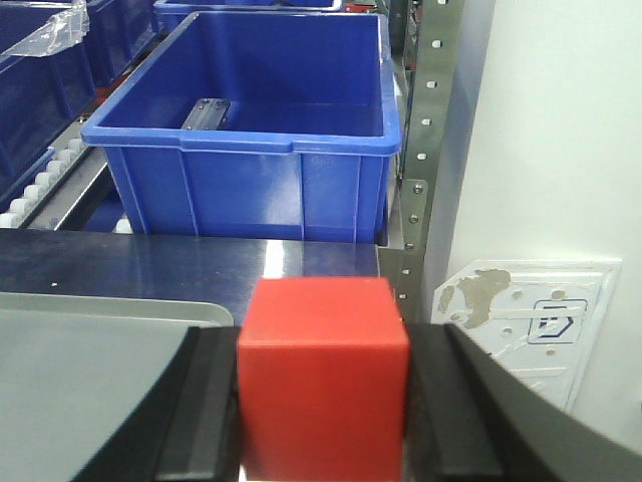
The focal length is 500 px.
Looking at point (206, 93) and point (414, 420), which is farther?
point (206, 93)

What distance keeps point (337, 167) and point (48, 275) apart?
33.1cm

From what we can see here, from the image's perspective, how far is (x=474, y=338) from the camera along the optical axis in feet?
3.011

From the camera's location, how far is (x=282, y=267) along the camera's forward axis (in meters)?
0.561

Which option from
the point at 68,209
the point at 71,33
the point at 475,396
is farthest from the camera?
the point at 71,33

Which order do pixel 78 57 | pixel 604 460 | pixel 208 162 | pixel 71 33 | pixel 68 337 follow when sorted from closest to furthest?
1. pixel 604 460
2. pixel 68 337
3. pixel 208 162
4. pixel 71 33
5. pixel 78 57

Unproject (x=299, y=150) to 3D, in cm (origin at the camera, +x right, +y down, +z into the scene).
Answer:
(-2.2, -8.0, 53.0)

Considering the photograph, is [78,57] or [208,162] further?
[78,57]

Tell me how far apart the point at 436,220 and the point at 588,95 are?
1.028 ft

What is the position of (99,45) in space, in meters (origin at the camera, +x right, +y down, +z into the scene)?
(-0.427, -0.347, 0.979)

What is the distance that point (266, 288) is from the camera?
0.370 feet

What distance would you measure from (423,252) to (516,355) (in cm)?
33.9

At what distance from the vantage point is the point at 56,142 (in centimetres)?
88.8

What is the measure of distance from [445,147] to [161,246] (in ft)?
1.687

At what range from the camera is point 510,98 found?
2.370 ft

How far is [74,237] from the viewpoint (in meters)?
0.608

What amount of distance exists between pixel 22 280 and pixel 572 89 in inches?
28.77

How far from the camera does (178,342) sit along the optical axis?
45.3 cm

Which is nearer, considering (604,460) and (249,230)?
(604,460)

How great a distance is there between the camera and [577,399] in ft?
3.325

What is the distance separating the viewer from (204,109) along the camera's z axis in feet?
2.703

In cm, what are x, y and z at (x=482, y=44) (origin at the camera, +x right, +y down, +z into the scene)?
(22.6, -25.3, 70.9)

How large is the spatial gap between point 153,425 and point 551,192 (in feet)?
2.657
